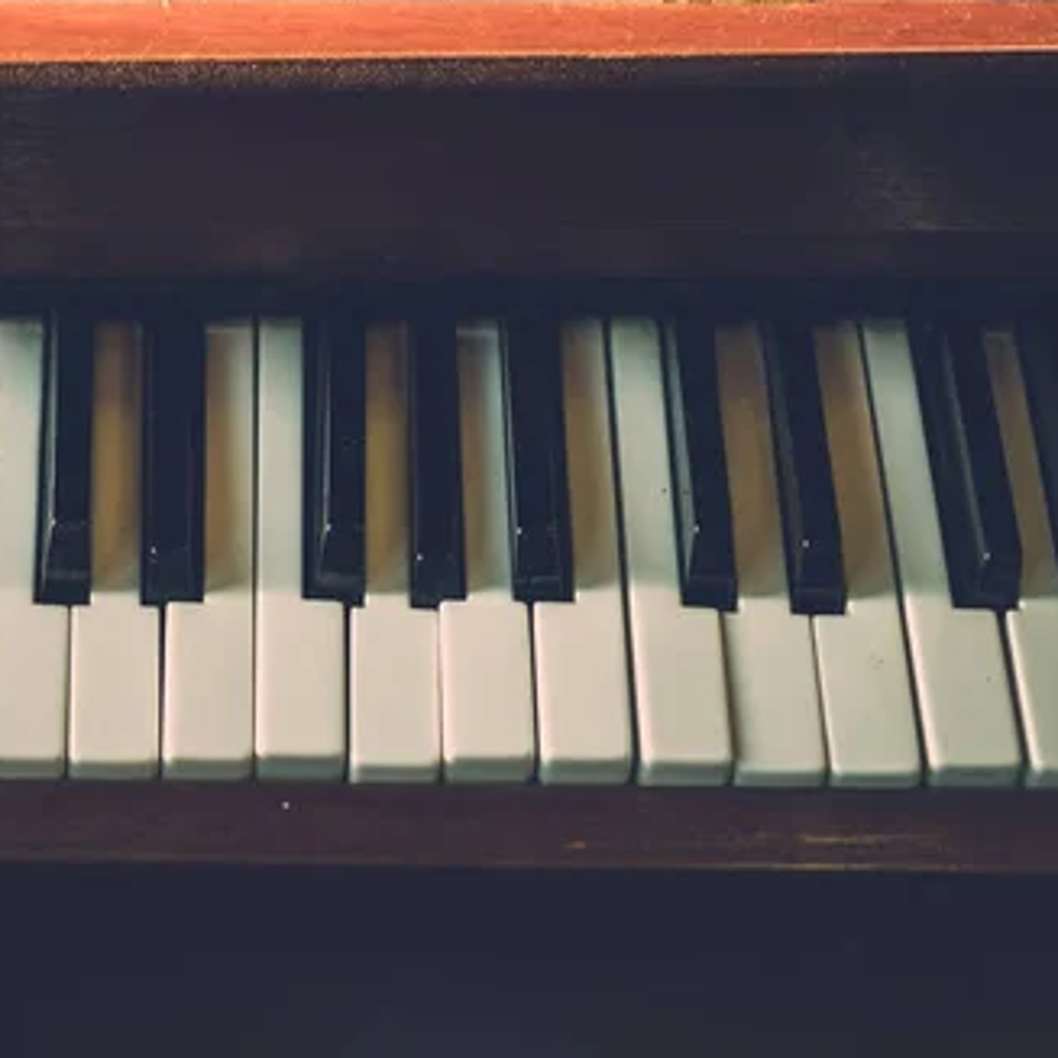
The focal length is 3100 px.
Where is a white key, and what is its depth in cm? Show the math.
Location: (761, 593)
Endpoints: (736, 328), (784, 784)
Apparent size = sqrt((784 - 736)**2 + (784 - 328)**2) = 459 px
True size ~ 11.9 cm
Depth = focal length * true size / apparent size = 3100 * 11.9 / 459 = 80.4 cm
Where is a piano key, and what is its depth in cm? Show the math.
Location: (655, 584)
Endpoints: (629, 321), (690, 781)
Apparent size = sqrt((690 - 629)**2 + (781 - 321)**2) = 464 px
True size ~ 12.0 cm
Depth = focal length * true size / apparent size = 3100 * 12.0 / 464 = 80.2 cm
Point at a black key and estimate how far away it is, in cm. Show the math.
Location: (700, 470)
Endpoints: (684, 318), (713, 606)
Apparent size = sqrt((713 - 684)**2 + (606 - 318)**2) = 289 px
True size ~ 7.6 cm
Depth = focal length * true size / apparent size = 3100 * 7.6 / 289 = 81.5 cm
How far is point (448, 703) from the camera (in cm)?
79.3
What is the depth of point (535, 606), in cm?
80.7
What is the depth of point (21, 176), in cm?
79.3
